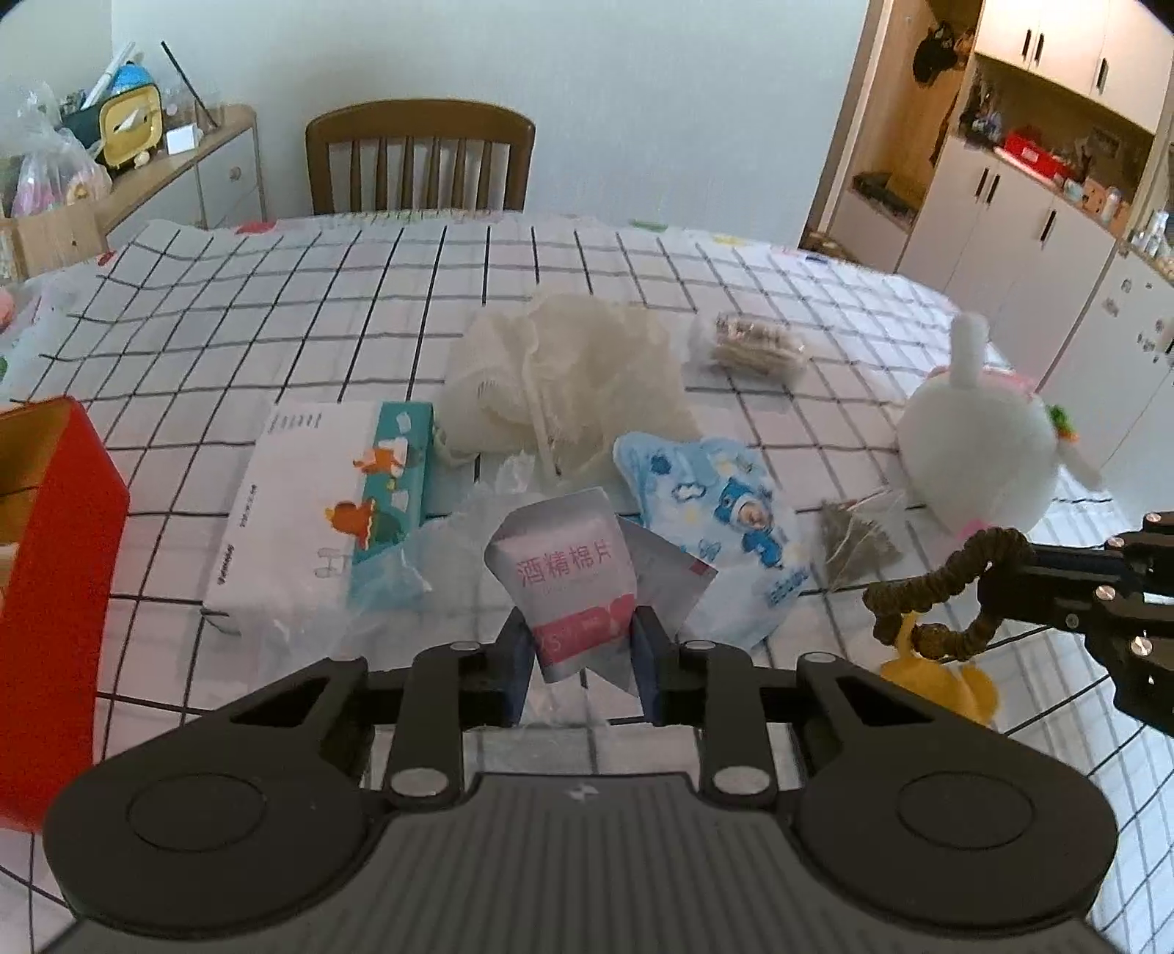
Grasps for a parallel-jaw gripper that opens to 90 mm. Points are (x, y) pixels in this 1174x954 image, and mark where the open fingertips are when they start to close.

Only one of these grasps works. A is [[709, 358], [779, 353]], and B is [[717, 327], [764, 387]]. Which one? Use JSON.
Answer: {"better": "B", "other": "too_narrow"}

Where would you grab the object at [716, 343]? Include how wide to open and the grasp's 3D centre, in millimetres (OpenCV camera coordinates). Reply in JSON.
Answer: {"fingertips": [[680, 341], [807, 372]], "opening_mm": 89, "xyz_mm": [107, -87, 340]}

